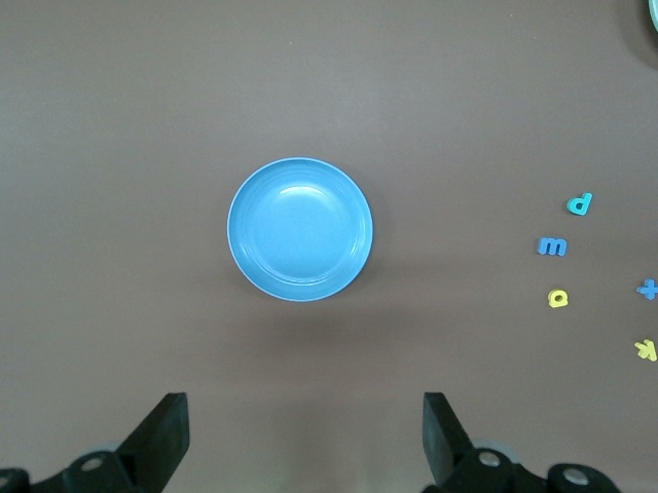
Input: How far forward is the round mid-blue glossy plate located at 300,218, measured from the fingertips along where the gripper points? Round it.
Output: 40 centimetres
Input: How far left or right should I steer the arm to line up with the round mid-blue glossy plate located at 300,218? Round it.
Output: 3 centimetres left
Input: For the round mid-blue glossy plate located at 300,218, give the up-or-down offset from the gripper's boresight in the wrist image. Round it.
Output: 7 centimetres up
